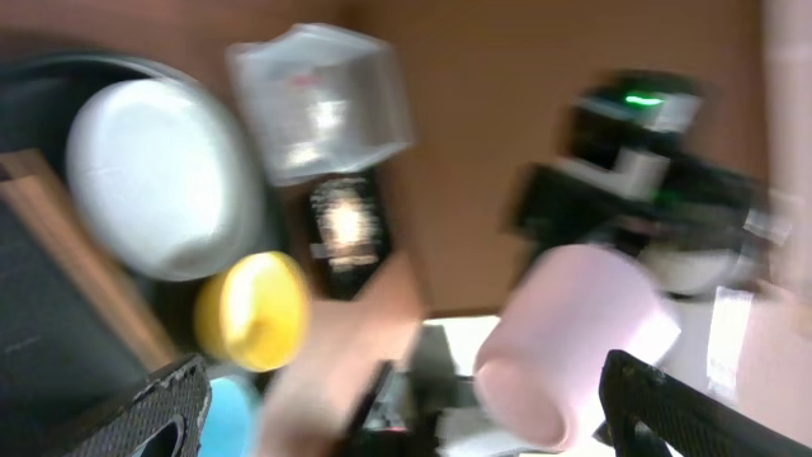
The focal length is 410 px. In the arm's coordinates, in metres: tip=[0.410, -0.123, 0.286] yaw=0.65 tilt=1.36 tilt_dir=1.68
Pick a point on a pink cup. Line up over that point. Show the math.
Pink cup: pixel (585, 310)
Going straight down, the gripper lands: left of the picture
Gap right in the picture ≈ 0.107 m
Gap up in the picture ≈ 0.045 m
Picture right, in the arm's axes = (cos(yaw), sin(yaw)) = (cos(0.65), sin(0.65)) = (0.796, 0.605)
Picture up, in the arm's axes = (-sin(yaw), cos(yaw)) = (-0.605, 0.796)
Move = gap right · picture right + gap up · picture up = 0.107 · (0.796, 0.605) + 0.045 · (-0.605, 0.796) = (0.058, 0.101) m
Goal = tip + move = (0.410, -0.123) + (0.058, 0.101) = (0.468, -0.022) m
Length of the move = √(0.058² + 0.101²) = 0.116 m
Lined up before moving (within 0.02 m)? 0.116 ≥ 0.02, so no
